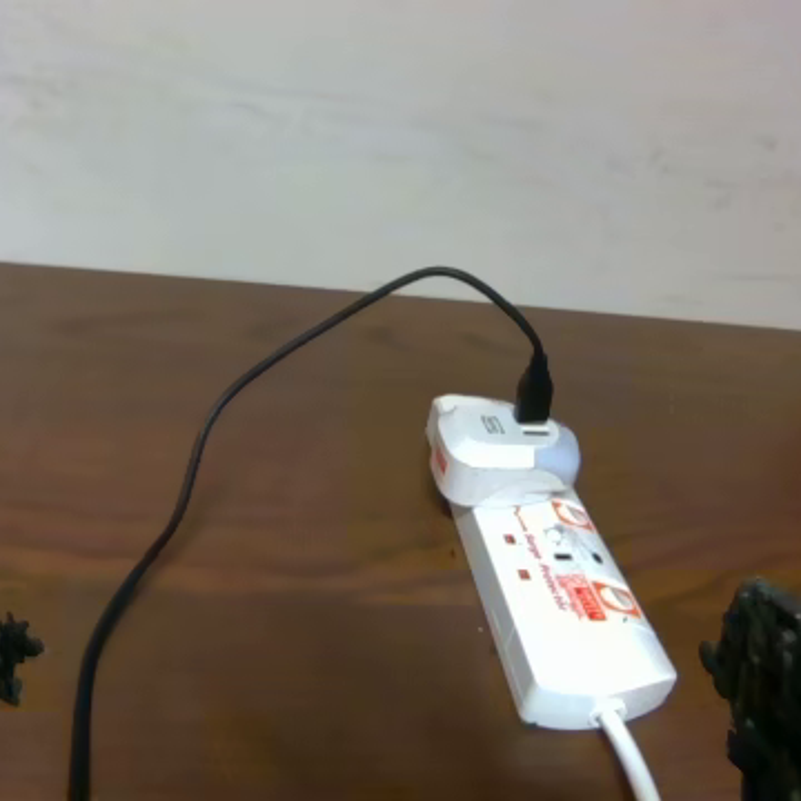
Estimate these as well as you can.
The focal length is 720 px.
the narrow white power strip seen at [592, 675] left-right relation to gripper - right
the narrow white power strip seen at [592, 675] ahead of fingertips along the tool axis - 14cm
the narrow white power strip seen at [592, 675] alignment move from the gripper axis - right 10cm / down 14cm
